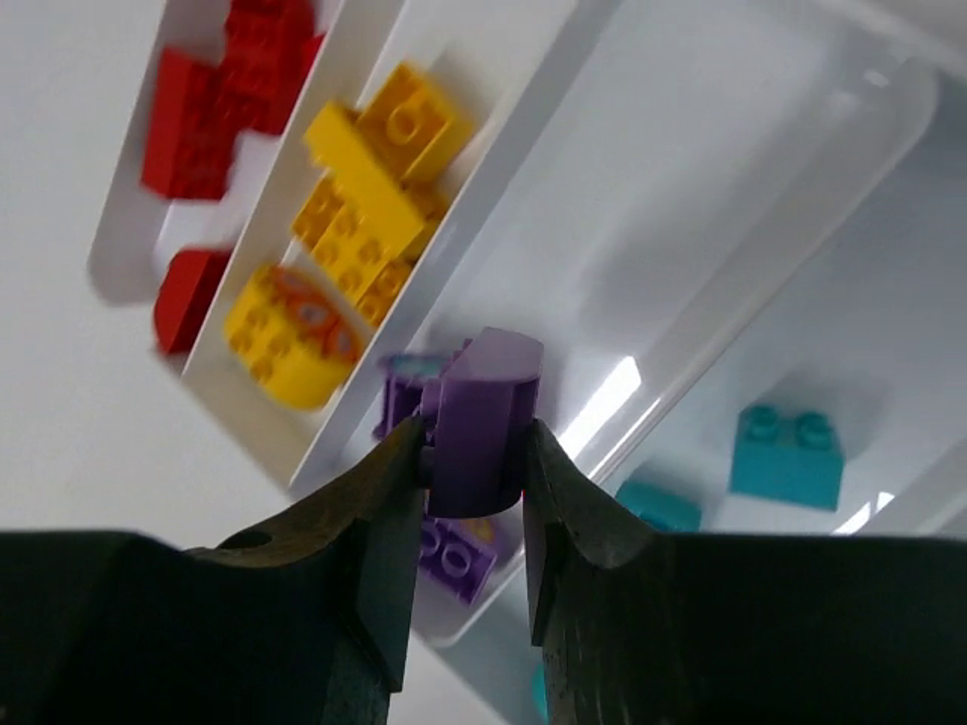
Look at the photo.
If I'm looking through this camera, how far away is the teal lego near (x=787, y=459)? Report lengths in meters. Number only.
0.182

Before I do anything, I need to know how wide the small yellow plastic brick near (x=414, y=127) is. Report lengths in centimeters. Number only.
3.7

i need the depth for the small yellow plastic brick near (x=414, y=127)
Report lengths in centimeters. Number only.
22.2

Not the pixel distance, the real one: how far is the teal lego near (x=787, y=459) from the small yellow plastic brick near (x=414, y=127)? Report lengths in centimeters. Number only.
17.3

